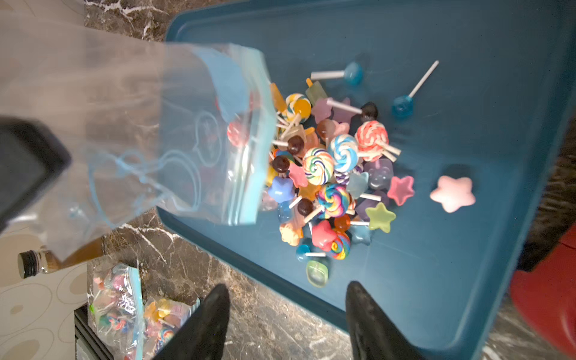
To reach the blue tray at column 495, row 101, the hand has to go right.
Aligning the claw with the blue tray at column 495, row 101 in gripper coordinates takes 5.3 inches right and 2.8 inches up.
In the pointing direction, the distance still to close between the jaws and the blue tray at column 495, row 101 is 3.0 inches.
